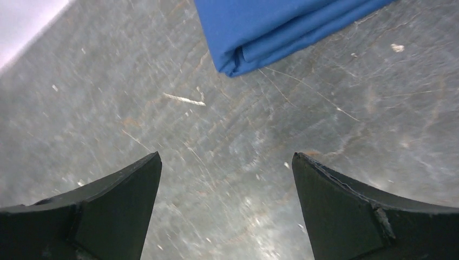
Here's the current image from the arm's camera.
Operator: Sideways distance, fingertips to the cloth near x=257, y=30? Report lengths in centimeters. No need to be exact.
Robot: 3 centimeters to the right
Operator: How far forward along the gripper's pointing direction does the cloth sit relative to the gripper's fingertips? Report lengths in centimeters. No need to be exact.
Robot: about 12 centimeters
